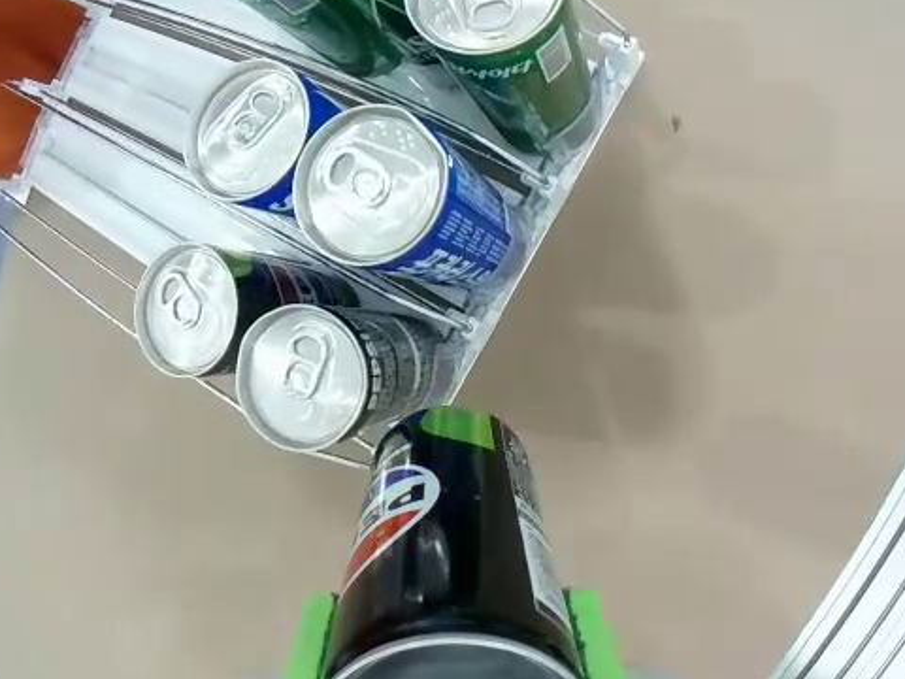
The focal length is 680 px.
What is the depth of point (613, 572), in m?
0.340
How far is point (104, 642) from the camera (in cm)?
44.8
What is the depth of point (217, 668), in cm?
41.8
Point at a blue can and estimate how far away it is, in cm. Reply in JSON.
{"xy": [253, 125], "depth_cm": 21.2}
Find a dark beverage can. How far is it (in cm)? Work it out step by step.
Position in the image: (325, 372)
Opposite edges: (315, 307), (365, 426)
Apparent size = sqrt((365 - 315)**2 + (426 - 307)**2) = 129 px
Physical size ~ 4.5 cm
Distance from the camera = focal length * physical size / apparent size = 680 * 4.5 / 129 = 23.7 cm
